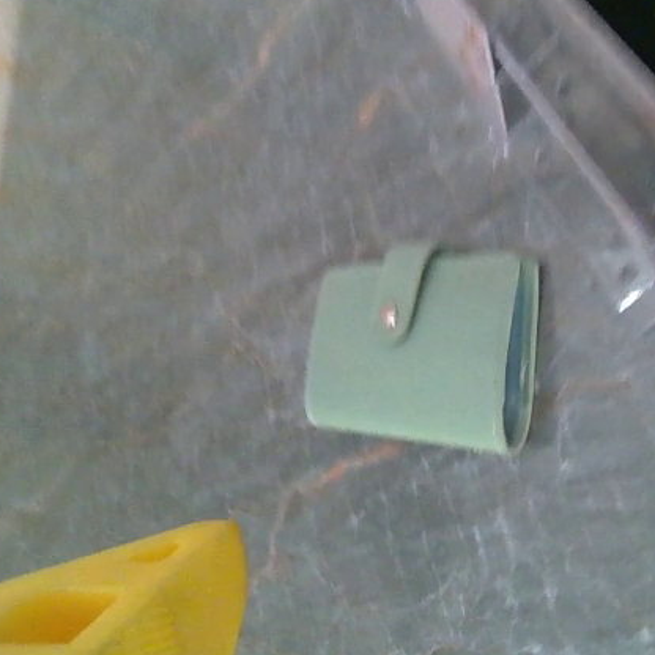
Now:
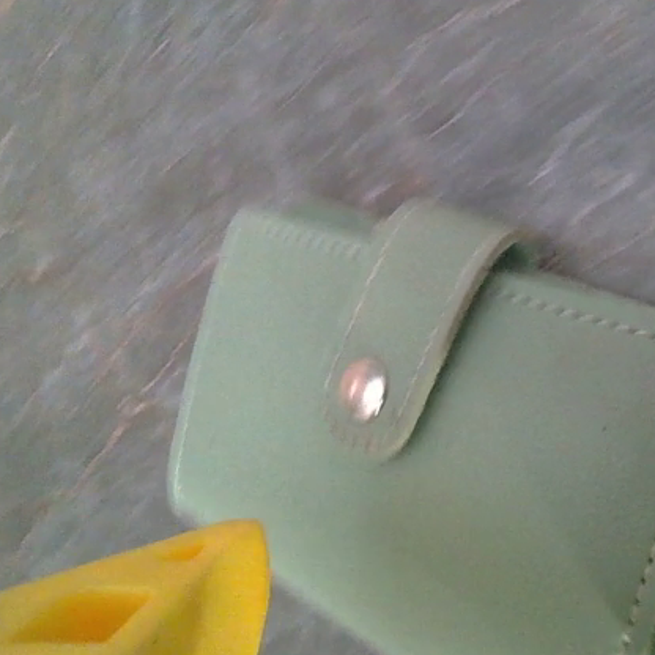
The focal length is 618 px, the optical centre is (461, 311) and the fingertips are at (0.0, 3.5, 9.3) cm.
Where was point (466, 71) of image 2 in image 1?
[398, 198]
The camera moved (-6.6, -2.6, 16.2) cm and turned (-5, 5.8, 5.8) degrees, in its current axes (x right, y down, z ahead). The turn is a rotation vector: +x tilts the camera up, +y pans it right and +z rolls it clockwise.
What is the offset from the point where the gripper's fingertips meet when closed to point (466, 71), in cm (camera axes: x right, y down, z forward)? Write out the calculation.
Match in image 1: (398, 198)
Lens distortion: small
Corrected for the turn = (398, 198) rotated by (5, -5.8, -5.8) degrees = (318, 149)
Parallax in x = 318 - 466 = -148 px
Pixels from centre = 318 - 461 = -143 px
Depth = (focal length * move right - pixels from centre * move ahead) / parallax = (618 * (-6.6) - (-143) * 16.2) / (-148) = (-4078.8 - (-2316.6)) / (-148) = -1762.2 / (-148) = 11.9 cm
Right of the camera = (x - centre x) * depth / focal length = (466 - 461) * 11.9 / 618 = 0.1 cm
Down from the camera = (y - centre y) * depth / focal length = (71 - 311) * 11.9 / 618 = -4.6 cm
From the fingertips = (right, down, depth) - fingertips = (0.1, -4.6, 11.9) - (0.0, 3.5, 9.3) = (0.1, -8.1, 2.6) cm
Between the fingers? no
